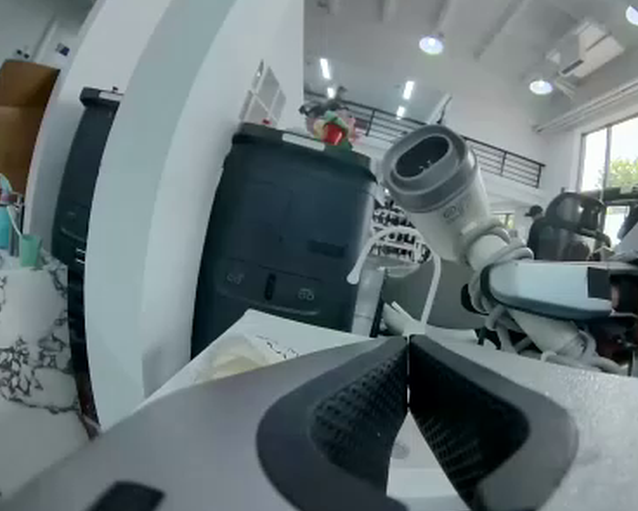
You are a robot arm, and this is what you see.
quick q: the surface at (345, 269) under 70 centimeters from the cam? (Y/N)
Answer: N
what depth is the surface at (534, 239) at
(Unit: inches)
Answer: 33.9 inches
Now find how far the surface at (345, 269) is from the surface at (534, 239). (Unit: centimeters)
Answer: 81.2 centimeters
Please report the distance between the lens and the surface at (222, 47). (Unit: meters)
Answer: 0.545 meters
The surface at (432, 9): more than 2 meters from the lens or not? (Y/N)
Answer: Y
